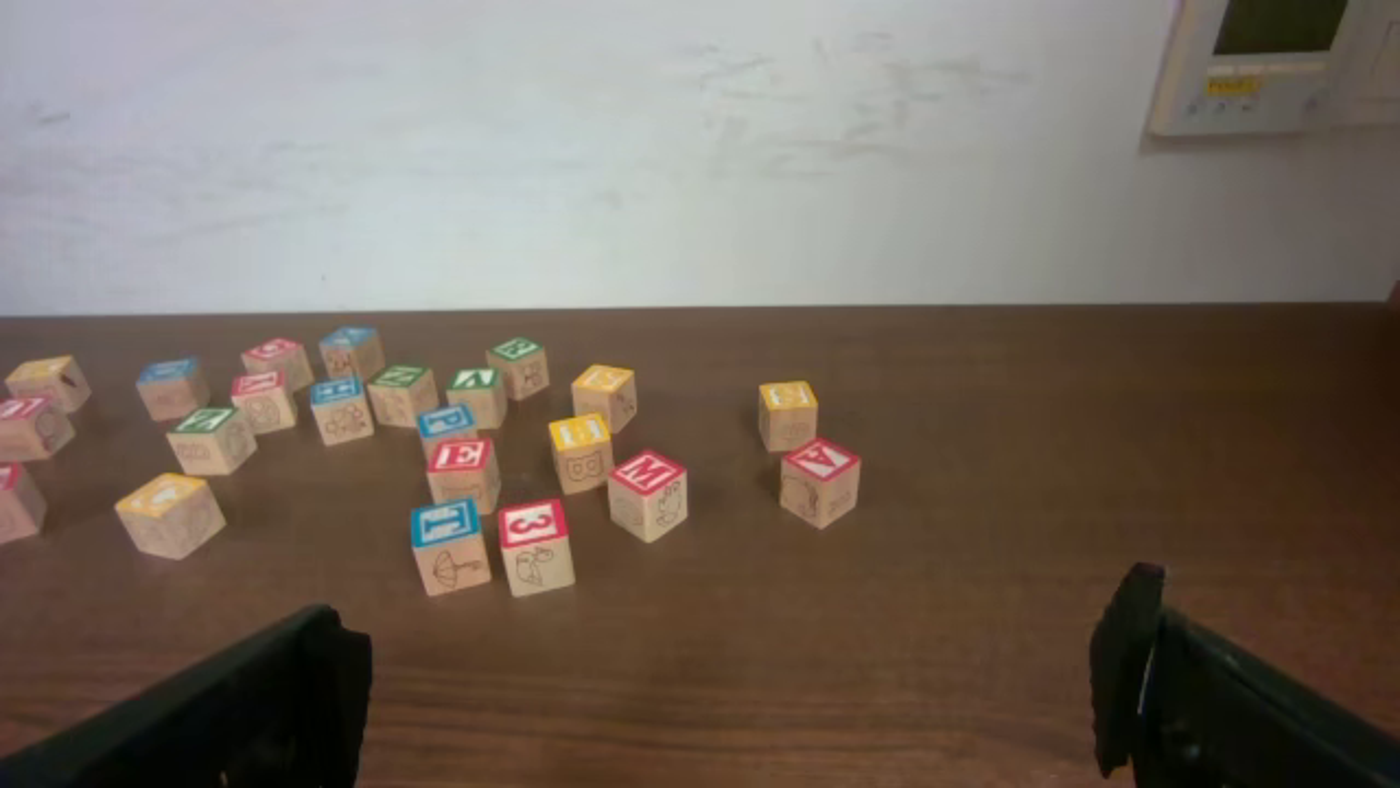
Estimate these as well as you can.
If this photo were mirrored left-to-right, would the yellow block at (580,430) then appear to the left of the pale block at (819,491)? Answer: no
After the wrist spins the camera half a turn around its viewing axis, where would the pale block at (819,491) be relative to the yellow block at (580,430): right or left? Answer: left
